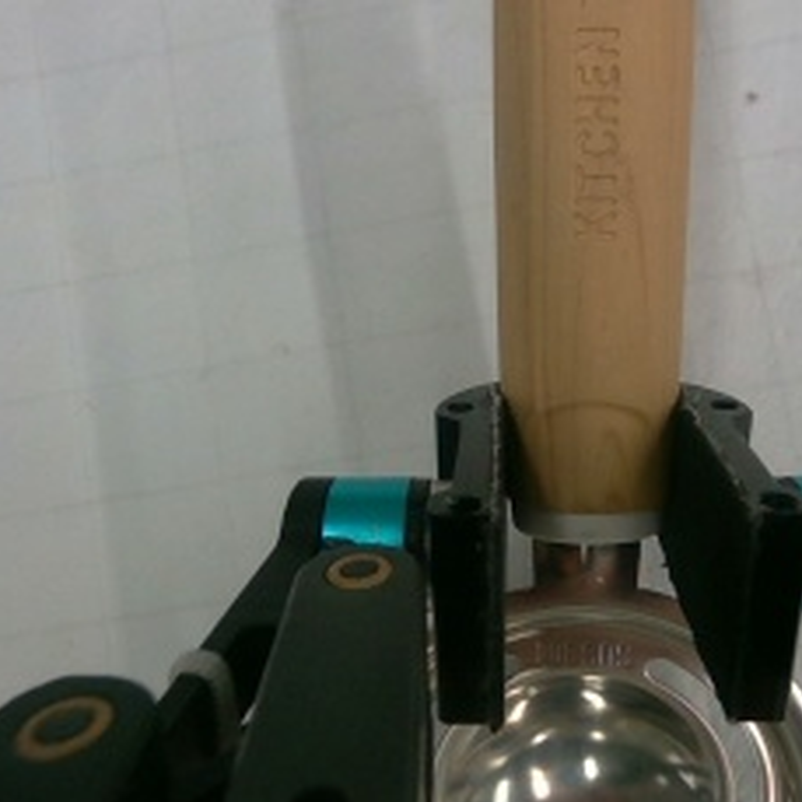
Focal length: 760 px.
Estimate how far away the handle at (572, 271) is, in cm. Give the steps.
Physical size ≈ 2.2 cm
Endpoints: (499, 271), (681, 271)
Size in the image = 681 - 499 = 182 px
Distance = focal length * physical size / size in the image = 760 * 2.2 / 182 = 9.2 cm
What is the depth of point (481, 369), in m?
0.128
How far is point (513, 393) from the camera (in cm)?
9.6
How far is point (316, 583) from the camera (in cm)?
6.6
